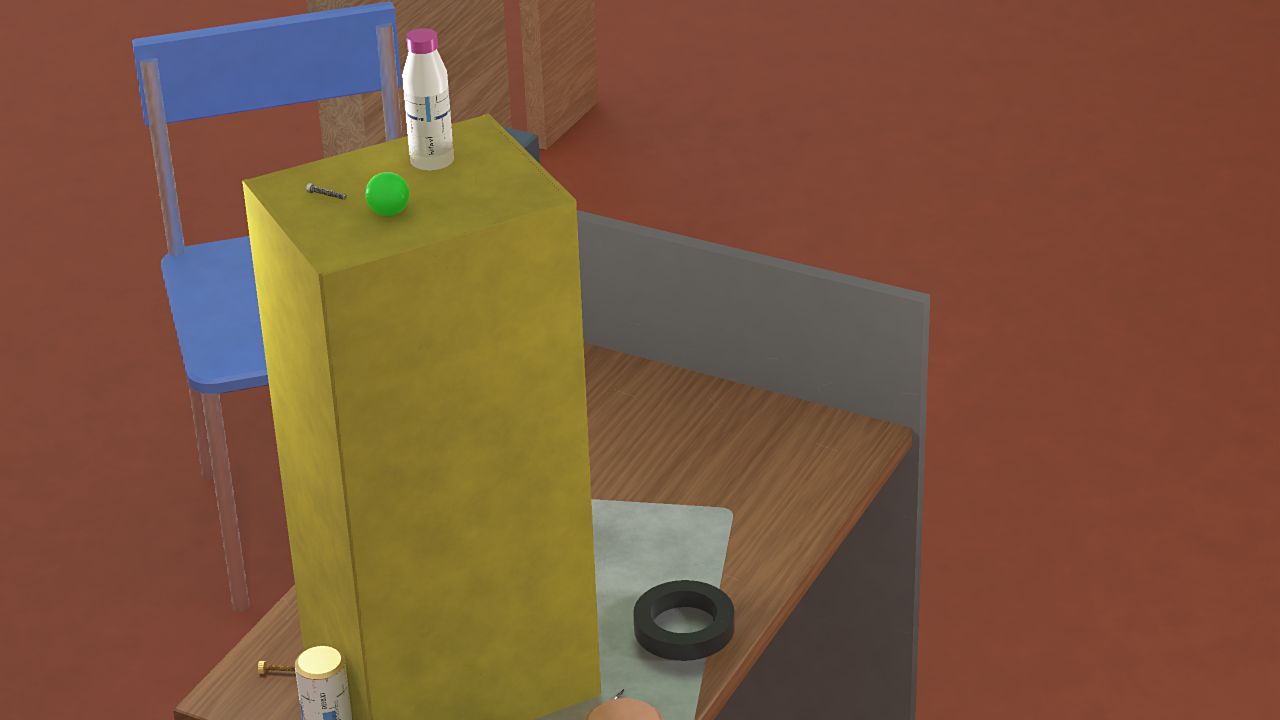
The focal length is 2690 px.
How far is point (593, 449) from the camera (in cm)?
337.3
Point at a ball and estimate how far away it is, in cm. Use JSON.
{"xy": [387, 194], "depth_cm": 259.2}
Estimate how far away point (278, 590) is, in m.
4.448
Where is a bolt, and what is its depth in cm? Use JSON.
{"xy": [312, 189], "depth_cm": 265.7}
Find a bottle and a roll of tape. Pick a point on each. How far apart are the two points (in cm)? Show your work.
Bottle: at (427, 102), depth ≈ 265.0 cm
Roll of tape: at (684, 641), depth ≈ 301.9 cm
Offset in the image plane ≈ 62.6 cm
Depth offset = 301.9 - 265.0 = 36.9 cm
Straight-line distance = √(offset in the image plane² + depth offset²) = √(62.6² + 36.9²) = 72.7 cm
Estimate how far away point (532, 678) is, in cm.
292.2
